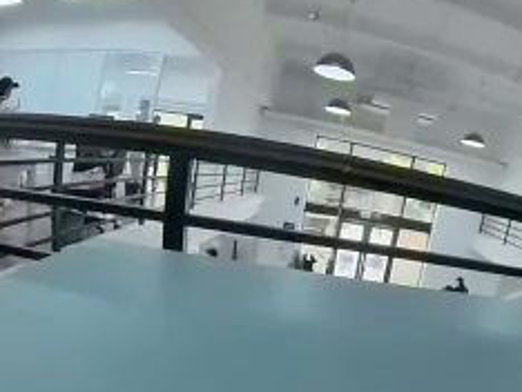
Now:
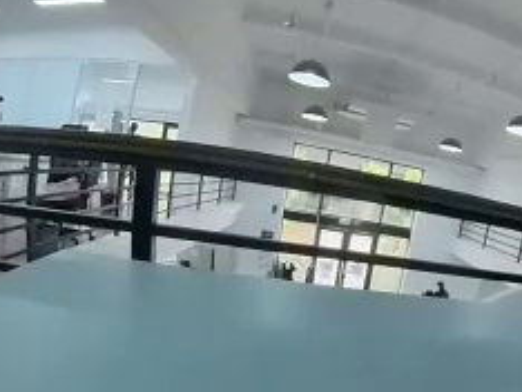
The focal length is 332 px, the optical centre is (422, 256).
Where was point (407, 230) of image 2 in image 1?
[427, 225]
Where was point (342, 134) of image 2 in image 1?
[365, 128]
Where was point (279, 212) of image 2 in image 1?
[302, 204]
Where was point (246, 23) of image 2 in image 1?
[271, 16]
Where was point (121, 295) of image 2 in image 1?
[145, 284]
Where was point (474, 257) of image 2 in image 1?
[494, 253]
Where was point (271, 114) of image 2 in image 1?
[294, 107]
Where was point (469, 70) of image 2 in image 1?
[494, 65]
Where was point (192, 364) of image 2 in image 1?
[236, 357]
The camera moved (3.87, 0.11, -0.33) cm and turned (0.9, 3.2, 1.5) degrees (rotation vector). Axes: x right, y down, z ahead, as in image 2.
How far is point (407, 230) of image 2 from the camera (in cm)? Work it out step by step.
In image 1: (427, 225)
Lens distortion: small
With the camera's turn undone = (427, 225) rotated by (-0.9, -3.2, -1.5) degrees = (408, 230)
Disparity in x = 408 - 407 = 1 px, too small to triangulate
Estimated depth ≈ 722.8 cm
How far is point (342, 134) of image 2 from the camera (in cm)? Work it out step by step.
In image 1: (365, 128)
Lens distortion: too large to triangulate
Estimated depth ≈ 686.2 cm
